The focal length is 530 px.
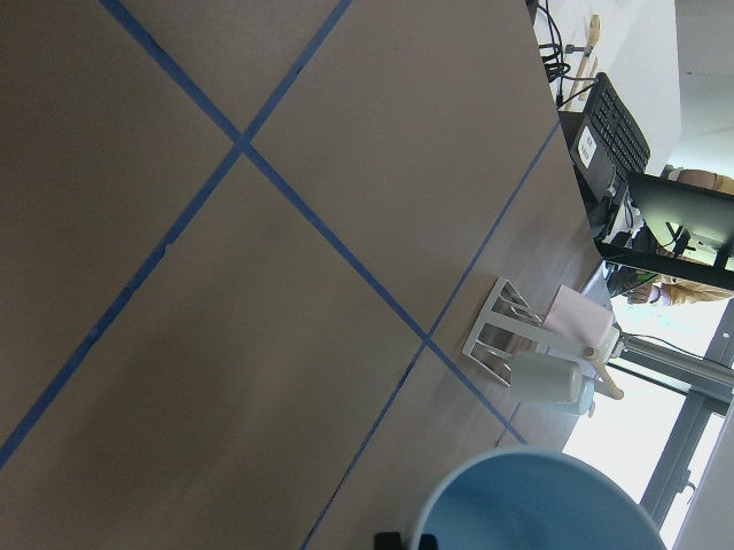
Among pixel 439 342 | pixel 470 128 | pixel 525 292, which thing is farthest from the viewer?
pixel 525 292

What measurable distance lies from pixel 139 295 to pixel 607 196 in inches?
43.55

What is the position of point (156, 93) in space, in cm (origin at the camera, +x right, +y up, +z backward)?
(-14.9, 13.1, -37.7)

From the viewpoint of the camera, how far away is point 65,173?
350 mm

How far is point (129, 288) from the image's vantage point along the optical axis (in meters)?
0.403

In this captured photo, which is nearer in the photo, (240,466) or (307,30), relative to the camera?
(307,30)

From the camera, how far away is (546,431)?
1194 millimetres

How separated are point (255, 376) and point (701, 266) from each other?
1.022 m

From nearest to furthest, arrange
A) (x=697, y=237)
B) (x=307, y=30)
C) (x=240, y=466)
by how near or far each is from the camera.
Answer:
(x=307, y=30)
(x=240, y=466)
(x=697, y=237)

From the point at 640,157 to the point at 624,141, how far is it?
0.460ft

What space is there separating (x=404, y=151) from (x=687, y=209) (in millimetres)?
721

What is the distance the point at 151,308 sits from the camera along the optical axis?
1.384ft

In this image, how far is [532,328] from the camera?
754 millimetres

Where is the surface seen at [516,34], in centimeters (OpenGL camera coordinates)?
(18.8, 30.7, -67.1)

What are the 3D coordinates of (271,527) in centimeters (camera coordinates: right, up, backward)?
(-10.9, -28.3, -60.4)

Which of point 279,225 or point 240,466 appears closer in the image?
point 279,225

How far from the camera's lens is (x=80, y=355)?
39.1 centimetres

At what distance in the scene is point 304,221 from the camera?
1.669ft

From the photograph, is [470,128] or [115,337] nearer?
[115,337]

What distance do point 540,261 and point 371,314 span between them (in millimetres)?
421

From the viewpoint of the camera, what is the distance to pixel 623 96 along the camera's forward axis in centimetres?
122.2

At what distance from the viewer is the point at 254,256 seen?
1.568 feet

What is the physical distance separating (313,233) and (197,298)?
0.131 meters
